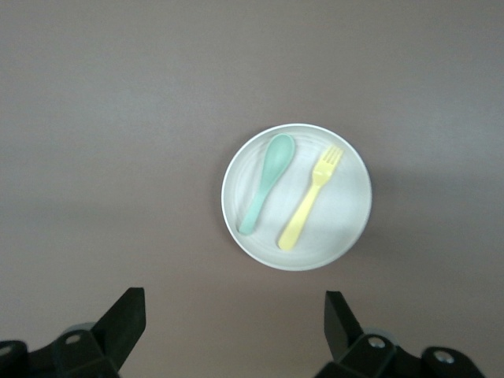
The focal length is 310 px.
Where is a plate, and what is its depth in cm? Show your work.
Position in the image: (339, 216)
Opposite edges: (221, 197), (371, 197)
Apparent span = 371 - 221 = 150 px
Real span ≈ 20.3 cm
Depth = focal length * real span / apparent span = 310 * 20.3 / 150 = 42.0 cm
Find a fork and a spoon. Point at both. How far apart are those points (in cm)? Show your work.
Fork: at (324, 168), depth ≈ 41.7 cm
Spoon: at (279, 155), depth ≈ 40.8 cm
Offset in the image plane ≈ 6.5 cm
Depth offset = 41.7 - 40.8 = 0.9 cm
Total distance = sqrt(offset in the image plane^2 + depth offset^2) = sqrt(6.5^2 + 0.9^2) = 6.6 cm
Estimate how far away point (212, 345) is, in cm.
47.1
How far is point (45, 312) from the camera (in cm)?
47.0
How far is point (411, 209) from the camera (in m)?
0.431
